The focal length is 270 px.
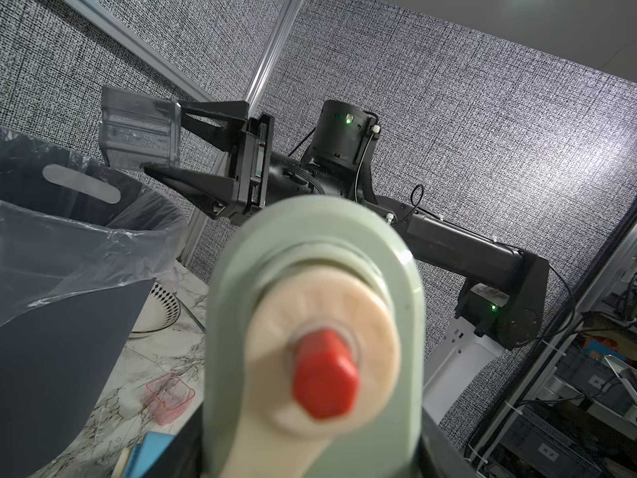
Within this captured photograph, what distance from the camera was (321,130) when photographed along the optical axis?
28.8 cm

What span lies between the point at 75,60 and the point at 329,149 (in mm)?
515

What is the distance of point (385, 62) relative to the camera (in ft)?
2.44

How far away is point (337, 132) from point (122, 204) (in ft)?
0.98

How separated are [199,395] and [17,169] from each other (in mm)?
390

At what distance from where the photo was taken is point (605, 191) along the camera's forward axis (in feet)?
2.02

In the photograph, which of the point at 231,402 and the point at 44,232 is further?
the point at 44,232

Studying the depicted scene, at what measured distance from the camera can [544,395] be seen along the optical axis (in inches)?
23.98

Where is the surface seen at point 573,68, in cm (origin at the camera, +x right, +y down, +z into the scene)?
(56.3, -35.6, 63.1)

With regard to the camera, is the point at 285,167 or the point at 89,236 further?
the point at 285,167

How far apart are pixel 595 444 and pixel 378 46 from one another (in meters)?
2.07

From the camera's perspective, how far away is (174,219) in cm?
30.4

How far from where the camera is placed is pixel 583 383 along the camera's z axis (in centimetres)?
60.4

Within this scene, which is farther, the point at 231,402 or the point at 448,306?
the point at 448,306

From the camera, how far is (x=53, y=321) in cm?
19.6

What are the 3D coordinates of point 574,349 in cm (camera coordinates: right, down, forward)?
(55.7, 22.6, 60.9)

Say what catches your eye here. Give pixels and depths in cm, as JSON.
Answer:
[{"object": "tray", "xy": [139, 128], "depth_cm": 20.1}]

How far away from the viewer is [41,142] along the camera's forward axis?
11.52 inches
